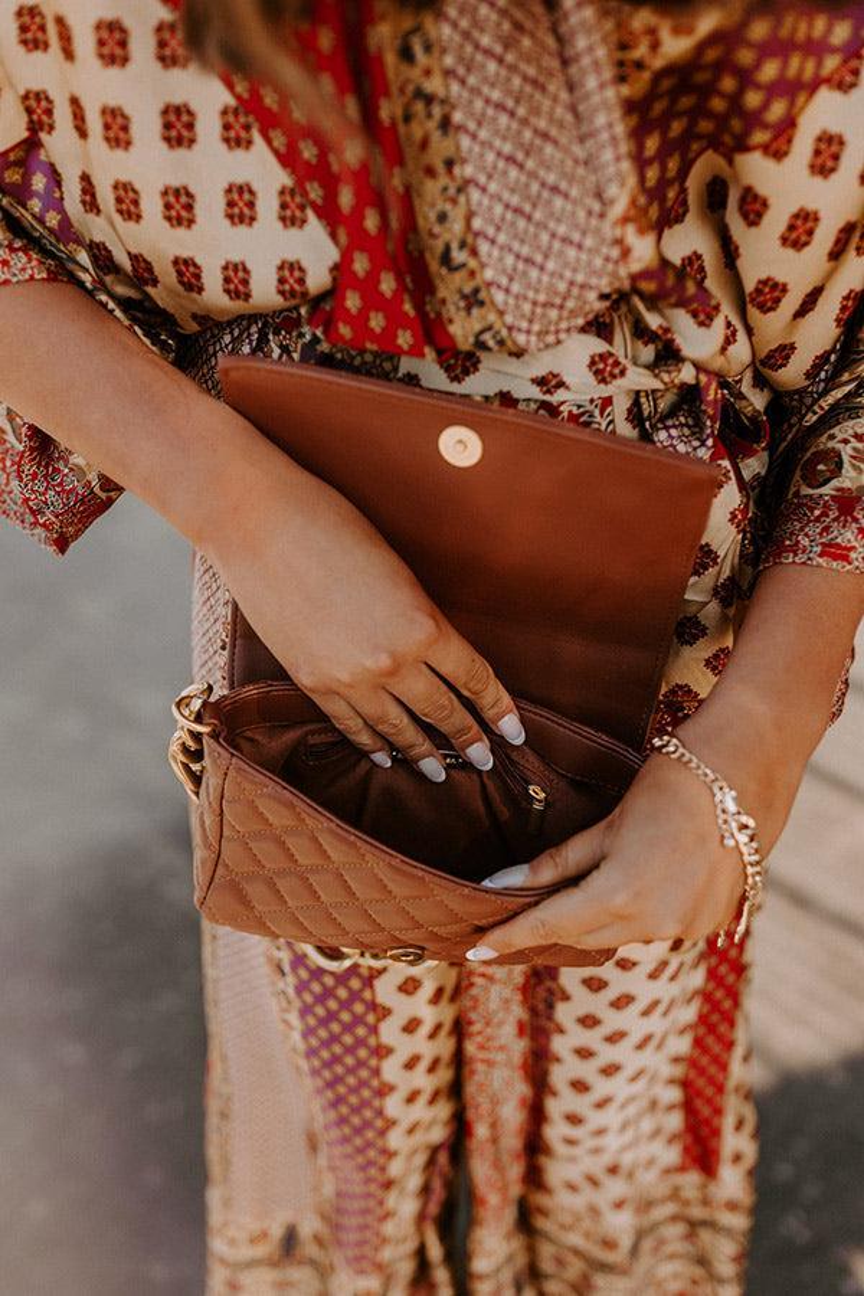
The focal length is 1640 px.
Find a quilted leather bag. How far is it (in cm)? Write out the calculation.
Location: (529, 625)
Edges: (308, 949), (563, 426)
Apparent size = sqrt((563 - 308)^2 + (949 - 426)^2) = 582 px
Actual size ≈ 26.9 cm
Depth = focal length * actual size / apparent size = 1640 * 26.9 / 582 = 75.8 cm
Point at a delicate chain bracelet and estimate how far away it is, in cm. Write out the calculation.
Location: (726, 825)
Edges: (668, 733), (758, 906)
Apparent size = sqrt((758 - 668)^2 + (906 - 733)^2) = 195 px
Actual size ≈ 8.6 cm
Depth = focal length * actual size / apparent size = 1640 * 8.6 / 195 = 72.3 cm
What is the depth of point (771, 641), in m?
0.75
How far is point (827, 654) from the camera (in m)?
0.76
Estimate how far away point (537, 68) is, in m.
0.66
